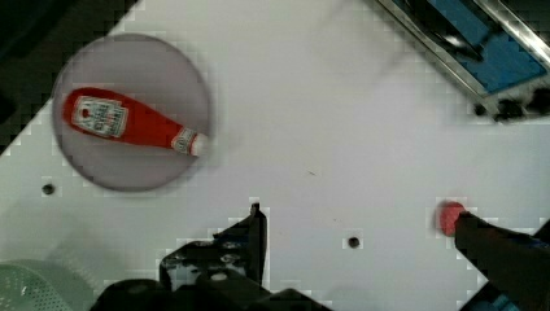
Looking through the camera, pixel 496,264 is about 13.9 cm away.
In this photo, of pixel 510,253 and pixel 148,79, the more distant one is pixel 148,79.
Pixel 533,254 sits 12.1 cm from the camera.
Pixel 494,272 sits 13.9 cm from the camera.
